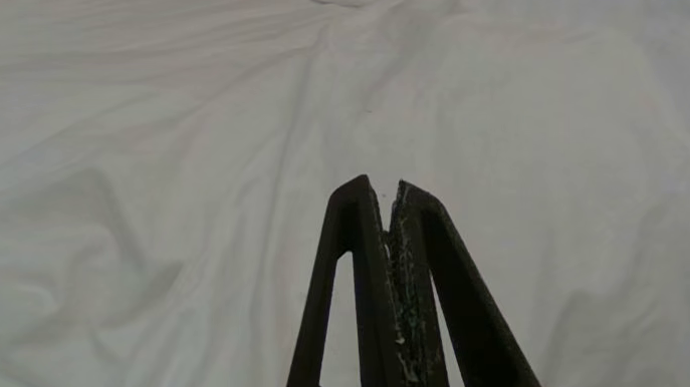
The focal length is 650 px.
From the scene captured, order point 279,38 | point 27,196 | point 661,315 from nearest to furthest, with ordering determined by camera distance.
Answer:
point 661,315, point 27,196, point 279,38

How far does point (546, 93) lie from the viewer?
0.384m

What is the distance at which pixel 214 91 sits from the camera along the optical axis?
47.8 centimetres

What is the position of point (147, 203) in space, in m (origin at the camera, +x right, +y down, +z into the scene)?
(-0.121, 0.006, 0.395)

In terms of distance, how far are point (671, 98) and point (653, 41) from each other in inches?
2.08

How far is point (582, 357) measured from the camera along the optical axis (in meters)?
0.321

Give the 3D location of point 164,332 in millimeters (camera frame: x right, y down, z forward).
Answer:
(-105, 81, 370)

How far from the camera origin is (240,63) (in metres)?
0.530

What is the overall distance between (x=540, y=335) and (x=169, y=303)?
0.685 feet

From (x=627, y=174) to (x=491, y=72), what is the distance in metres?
0.104

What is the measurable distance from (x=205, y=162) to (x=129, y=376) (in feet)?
0.455

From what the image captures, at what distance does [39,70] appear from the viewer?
0.532 m

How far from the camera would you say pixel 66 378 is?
0.377 meters

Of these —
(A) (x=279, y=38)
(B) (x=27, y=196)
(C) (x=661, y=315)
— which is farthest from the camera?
(A) (x=279, y=38)

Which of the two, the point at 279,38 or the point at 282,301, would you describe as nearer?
the point at 282,301

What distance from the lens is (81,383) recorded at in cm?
37.5

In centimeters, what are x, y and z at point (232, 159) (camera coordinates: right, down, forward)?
(-7.2, -2.1, 41.4)

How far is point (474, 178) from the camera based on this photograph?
35.0 cm

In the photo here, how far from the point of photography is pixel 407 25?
1.576ft

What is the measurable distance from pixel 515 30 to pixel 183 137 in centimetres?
23.1

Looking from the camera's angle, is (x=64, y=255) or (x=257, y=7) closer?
(x=64, y=255)

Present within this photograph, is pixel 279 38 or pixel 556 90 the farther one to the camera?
pixel 279 38

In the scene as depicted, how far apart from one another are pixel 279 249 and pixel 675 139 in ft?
0.744
